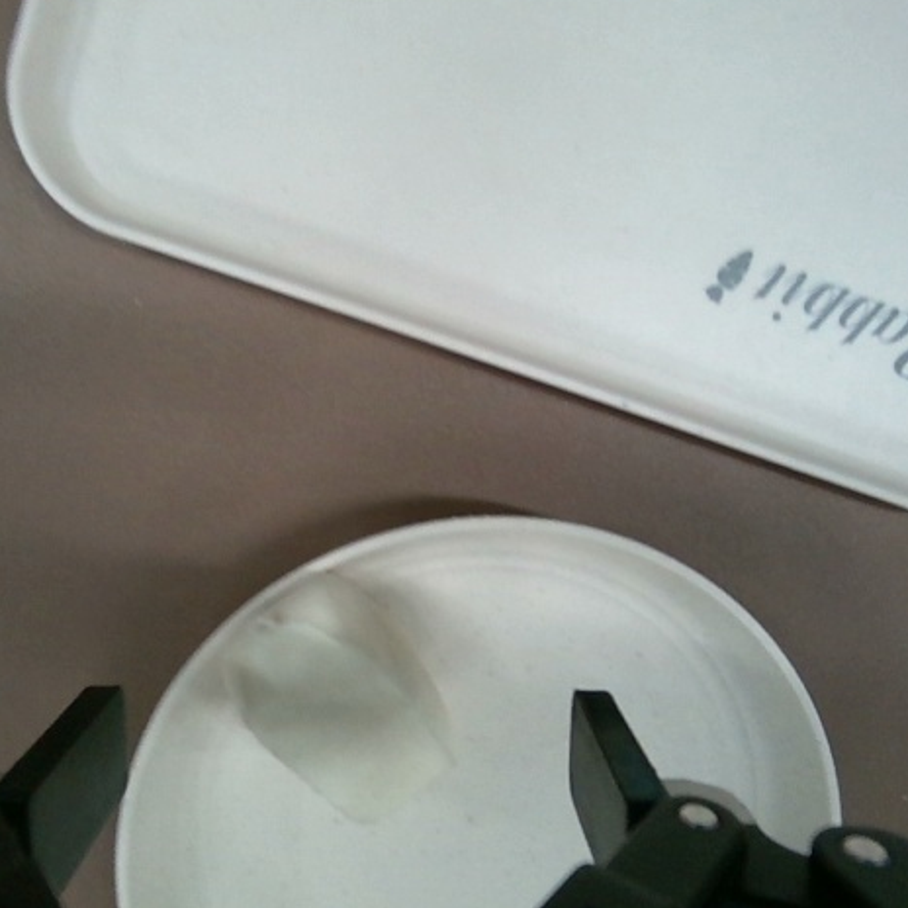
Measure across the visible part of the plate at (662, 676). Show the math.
Real span ≈ 18.1 cm
Opposite edges: (155, 713), (817, 713)
Apparent span = 817 - 155 = 662 px
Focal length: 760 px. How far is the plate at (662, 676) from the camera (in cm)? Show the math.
Distance from the camera = focal length · real span / apparent span = 760 · 18.1 / 662 = 20.8 cm
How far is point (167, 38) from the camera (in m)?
0.19
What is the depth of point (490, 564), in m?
0.21
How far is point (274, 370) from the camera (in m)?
0.21
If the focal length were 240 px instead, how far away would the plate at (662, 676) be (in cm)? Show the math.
Distance from the camera = focal length · real span / apparent span = 240 · 18.1 / 662 = 6.6 cm
